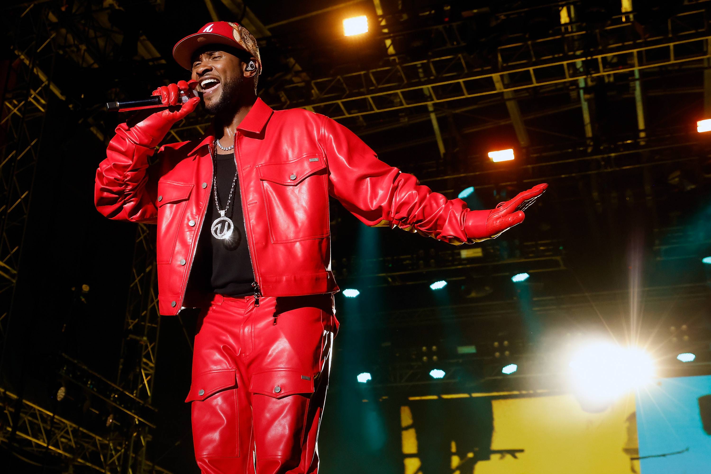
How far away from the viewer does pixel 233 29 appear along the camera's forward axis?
2.17 m

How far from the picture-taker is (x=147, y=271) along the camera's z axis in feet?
27.8

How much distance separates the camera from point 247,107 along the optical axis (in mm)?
2256

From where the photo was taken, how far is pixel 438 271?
11.9 meters

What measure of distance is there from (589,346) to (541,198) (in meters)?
2.70

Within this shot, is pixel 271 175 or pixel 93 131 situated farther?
pixel 93 131

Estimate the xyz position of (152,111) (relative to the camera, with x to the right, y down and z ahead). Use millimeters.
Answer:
(-628, -387, 2086)

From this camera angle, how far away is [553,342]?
11.6 metres

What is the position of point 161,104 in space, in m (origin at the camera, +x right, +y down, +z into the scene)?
(-0.56, -0.39, 1.97)

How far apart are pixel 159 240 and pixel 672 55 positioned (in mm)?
7239

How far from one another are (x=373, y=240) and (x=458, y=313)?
2.05 meters

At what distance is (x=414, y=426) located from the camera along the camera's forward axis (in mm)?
12172

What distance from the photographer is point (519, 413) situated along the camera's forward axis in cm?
1180

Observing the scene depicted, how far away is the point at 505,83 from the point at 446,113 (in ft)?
3.22

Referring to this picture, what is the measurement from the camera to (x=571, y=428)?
37.4 feet

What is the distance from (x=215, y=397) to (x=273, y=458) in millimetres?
249

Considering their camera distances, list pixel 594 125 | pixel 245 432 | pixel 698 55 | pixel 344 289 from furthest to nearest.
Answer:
pixel 344 289, pixel 594 125, pixel 698 55, pixel 245 432

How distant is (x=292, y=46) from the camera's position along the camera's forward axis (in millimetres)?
7848

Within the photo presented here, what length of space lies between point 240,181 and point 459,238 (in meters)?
0.68

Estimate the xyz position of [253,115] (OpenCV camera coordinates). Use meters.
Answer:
(-0.33, -0.39, 2.16)

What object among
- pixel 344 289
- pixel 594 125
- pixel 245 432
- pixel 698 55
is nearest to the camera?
pixel 245 432

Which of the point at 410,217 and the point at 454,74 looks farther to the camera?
the point at 454,74

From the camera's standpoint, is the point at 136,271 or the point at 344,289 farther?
the point at 344,289
